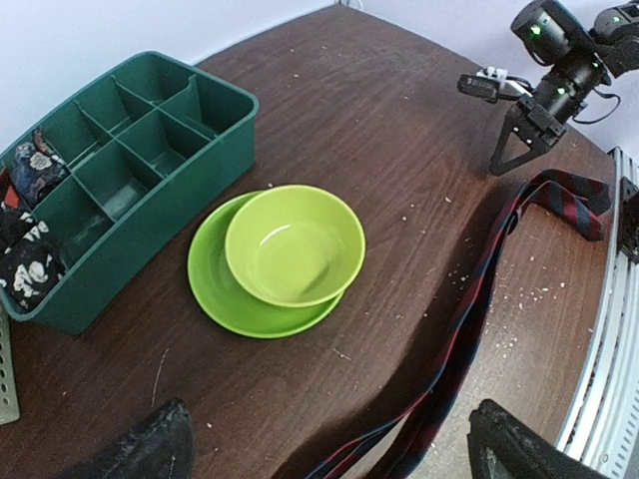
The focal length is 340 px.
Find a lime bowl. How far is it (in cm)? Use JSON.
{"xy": [294, 243], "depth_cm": 31.3}
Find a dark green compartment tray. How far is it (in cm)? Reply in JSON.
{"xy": [154, 139], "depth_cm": 34.1}
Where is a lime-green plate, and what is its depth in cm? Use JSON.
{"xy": [236, 309], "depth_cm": 28.3}
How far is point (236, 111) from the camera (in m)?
0.339
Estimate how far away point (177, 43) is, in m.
0.442
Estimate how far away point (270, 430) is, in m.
0.247
